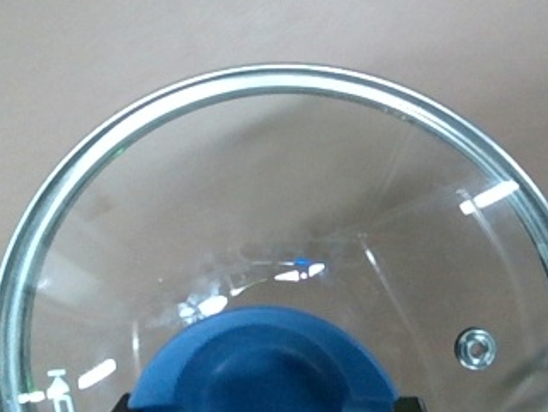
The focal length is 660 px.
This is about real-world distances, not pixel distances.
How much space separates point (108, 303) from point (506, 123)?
0.752 feet

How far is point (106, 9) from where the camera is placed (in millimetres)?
353

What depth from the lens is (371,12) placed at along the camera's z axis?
1.129 ft

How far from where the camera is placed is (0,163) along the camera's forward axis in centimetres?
37.4

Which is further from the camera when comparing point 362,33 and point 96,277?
point 362,33

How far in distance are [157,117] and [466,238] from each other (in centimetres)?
15.6

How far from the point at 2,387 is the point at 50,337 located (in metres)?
0.027

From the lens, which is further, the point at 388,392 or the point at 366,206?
the point at 366,206

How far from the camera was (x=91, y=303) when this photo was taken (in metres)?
0.237

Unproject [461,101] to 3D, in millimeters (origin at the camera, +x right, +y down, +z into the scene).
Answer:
(102, -56, 350)

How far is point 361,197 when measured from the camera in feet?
0.954

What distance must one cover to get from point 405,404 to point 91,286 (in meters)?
0.130

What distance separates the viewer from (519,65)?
34.4 cm

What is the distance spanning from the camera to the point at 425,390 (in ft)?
0.923

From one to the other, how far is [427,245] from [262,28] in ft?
0.486

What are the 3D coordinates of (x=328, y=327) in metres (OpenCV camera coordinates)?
(0.012, 0.027, 0.148)

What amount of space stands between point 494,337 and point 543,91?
14.3cm

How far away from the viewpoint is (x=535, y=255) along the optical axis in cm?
19.3

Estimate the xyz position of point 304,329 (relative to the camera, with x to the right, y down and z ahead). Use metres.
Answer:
(0.007, 0.027, 0.147)

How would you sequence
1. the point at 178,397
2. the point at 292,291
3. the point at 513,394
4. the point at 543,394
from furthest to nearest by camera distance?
the point at 292,291 > the point at 513,394 > the point at 543,394 > the point at 178,397

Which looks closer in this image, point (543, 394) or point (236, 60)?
point (543, 394)

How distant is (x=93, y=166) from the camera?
19.0cm

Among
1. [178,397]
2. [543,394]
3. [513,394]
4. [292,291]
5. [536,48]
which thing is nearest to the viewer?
[178,397]
